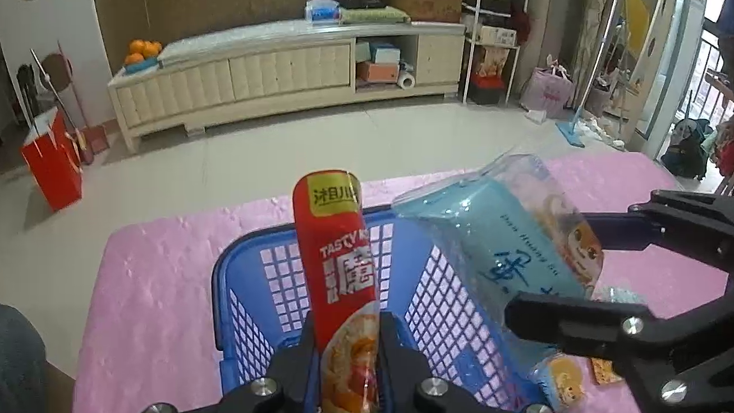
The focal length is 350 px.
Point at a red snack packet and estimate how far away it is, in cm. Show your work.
Pixel: (334, 237)
Endpoints: (314, 330), (378, 326)
Size in the image = √((378 - 314)² + (330 - 326)²) = 64 px
True size ≈ 1.9 cm
Distance = focal length × true size / size in the image = 350 × 1.9 / 64 = 10.4 cm
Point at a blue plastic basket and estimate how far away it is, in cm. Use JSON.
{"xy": [262, 303], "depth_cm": 28.3}
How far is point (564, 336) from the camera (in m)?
0.09
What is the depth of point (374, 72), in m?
1.51
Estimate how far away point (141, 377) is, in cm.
28.9
